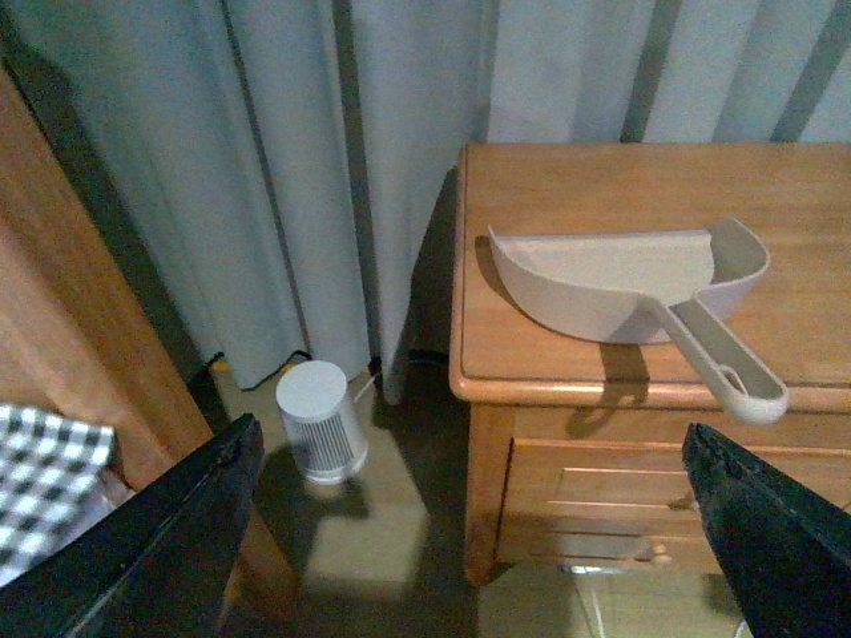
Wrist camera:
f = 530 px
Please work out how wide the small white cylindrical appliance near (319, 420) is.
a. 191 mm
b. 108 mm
b. 108 mm
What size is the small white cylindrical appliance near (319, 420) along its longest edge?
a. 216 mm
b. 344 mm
a. 216 mm
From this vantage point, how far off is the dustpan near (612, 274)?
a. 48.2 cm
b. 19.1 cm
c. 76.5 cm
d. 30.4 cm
a. 48.2 cm
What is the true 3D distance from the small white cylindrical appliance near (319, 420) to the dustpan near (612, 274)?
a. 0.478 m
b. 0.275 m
a. 0.478 m
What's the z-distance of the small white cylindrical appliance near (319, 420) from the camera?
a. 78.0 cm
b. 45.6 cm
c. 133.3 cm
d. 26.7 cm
a. 78.0 cm
